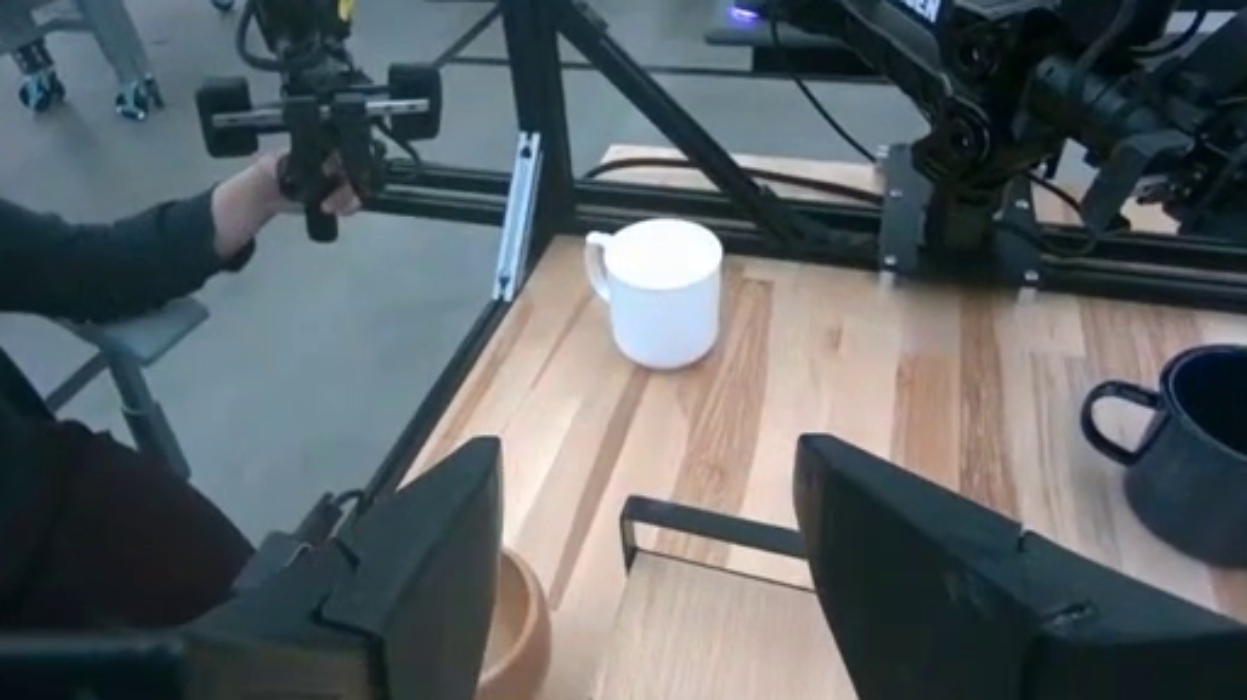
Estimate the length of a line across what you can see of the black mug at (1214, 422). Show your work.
Real size ≈ 12.5 cm
Opposite edges: (1214, 346), (1214, 565)
Size in the image = 565 - 346 = 219 px
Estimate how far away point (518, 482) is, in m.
0.55
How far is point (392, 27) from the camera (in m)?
3.75
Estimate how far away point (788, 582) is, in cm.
30.5
